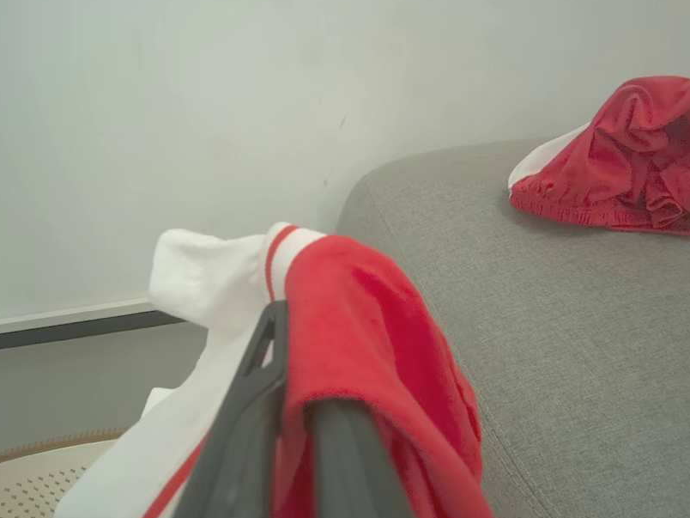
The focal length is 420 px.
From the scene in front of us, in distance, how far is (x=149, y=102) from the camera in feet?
1.76

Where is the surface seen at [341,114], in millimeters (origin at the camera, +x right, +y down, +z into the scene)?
(-7, -209, 611)

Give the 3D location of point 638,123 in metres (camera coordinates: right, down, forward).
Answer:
(0.200, -0.093, 0.298)

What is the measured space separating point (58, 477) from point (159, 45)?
1.743ft

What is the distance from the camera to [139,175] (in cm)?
59.0

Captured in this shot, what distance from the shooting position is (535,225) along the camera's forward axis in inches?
14.80

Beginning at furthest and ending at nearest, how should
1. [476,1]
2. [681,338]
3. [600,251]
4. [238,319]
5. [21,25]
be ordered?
[476,1], [21,25], [600,251], [681,338], [238,319]

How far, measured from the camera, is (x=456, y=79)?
0.62 metres

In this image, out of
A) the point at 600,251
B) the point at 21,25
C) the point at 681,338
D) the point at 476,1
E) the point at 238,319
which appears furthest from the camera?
the point at 476,1

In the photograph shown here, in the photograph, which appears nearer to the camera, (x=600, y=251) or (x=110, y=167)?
(x=600, y=251)

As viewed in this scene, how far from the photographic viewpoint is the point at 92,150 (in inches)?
21.75

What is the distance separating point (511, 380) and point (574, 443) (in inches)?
1.93

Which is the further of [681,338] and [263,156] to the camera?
[263,156]

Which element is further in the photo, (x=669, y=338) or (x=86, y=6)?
(x=86, y=6)

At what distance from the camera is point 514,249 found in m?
0.36

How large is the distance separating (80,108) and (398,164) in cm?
42.3

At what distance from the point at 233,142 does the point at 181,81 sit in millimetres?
105

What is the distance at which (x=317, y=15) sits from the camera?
20.86 inches

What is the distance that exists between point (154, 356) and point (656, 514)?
26.97 inches

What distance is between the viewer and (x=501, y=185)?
43.4 centimetres

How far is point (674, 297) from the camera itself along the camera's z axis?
0.30 metres

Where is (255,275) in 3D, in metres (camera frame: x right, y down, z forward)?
(-0.028, 0.005, 0.127)

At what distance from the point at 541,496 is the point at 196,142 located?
0.56 meters
